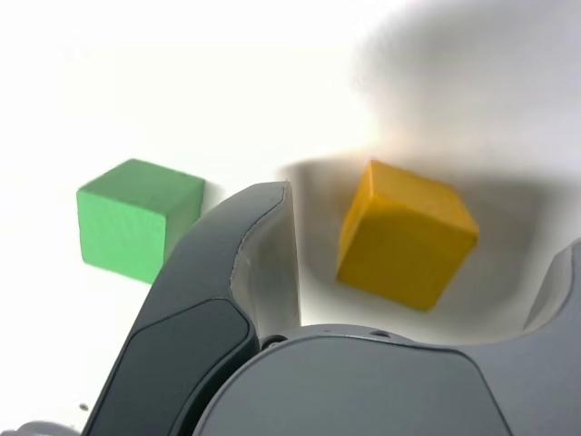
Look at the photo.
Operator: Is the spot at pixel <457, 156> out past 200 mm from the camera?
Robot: nope
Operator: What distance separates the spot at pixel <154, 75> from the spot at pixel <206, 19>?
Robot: 34 mm
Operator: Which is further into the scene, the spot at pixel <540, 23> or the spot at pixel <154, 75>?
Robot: the spot at pixel <154, 75>
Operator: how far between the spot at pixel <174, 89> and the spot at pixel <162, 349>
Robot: 125 mm
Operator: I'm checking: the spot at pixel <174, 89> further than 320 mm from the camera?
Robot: nope
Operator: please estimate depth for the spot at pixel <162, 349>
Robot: 66 mm
